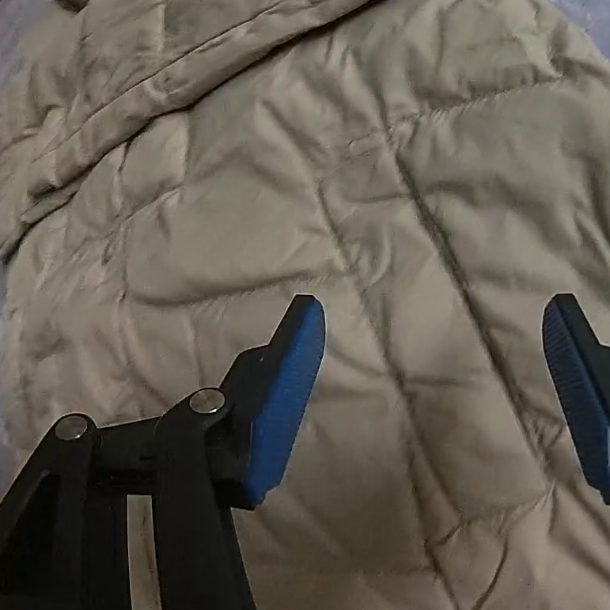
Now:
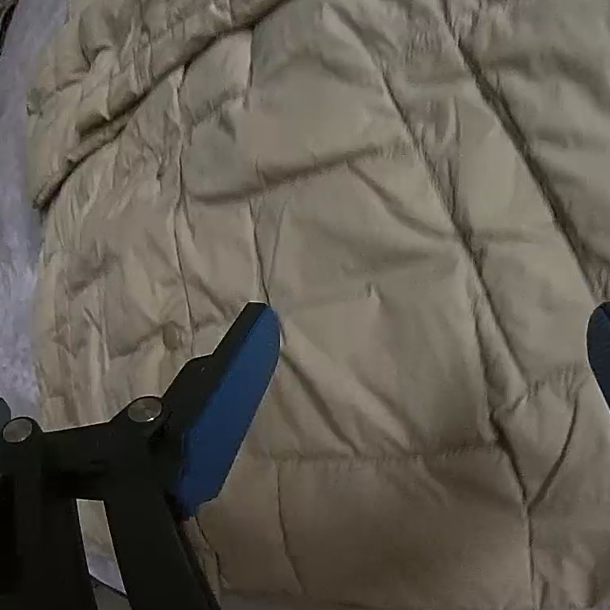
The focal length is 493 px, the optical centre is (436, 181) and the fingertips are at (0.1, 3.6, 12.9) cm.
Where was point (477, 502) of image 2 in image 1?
out of view
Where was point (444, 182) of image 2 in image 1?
[377, 319]
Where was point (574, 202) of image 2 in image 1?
[513, 350]
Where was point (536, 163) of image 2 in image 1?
[475, 304]
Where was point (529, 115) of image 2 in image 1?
[469, 250]
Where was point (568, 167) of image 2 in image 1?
[508, 314]
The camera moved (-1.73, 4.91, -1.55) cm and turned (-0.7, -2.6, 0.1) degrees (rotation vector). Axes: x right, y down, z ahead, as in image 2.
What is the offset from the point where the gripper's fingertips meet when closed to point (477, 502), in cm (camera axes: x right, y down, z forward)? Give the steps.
Same point in image 1: out of view, so can't triangulate
Depth ≈ 15.2 cm
Right of the camera ≈ 1.5 cm
Down from the camera ≈ 11.8 cm
Offset = (right, down, depth) - fingertips = (1.5, 11.8, 15.2) - (0.1, 3.6, 12.9) = (1.4, 8.2, 2.3) cm
Would closing now pinch that exact spot? no
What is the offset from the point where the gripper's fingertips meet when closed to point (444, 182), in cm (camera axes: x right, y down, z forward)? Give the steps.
Same point in image 1: (377, 319)
Lens distortion: small
Without the rotation = (377, 319) rotated by (0.7, 2.6, -0.1) degrees = (400, 312)
Disparity in y = 312 - 182 = 130 px
Pixels from centre = 312 - 181 = 131 px
Depth = (focal length * move down - pixels from centre * move ahead) / disparity = (493 * 4.91 - 131 * (-1.55)) / 130 = (2420.63 - (-203.05)) / 130 = 2623.68 / 130 = 20.2 cm
Right of the camera = (x - centre x) * depth / focal length = (444 - 436) * 20.2 / 493 = 0.3 cm
Down from the camera = (y - centre y) * depth / focal length = (182 - 181) * 20.2 / 493 = 0.0 cm
Offset = (right, down, depth) - fingertips = (0.3, 0.0, 20.2) - (0.1, 3.6, 12.9) = (0.2, -3.6, 7.3) cm
Would closing now pinch that exact spot? no
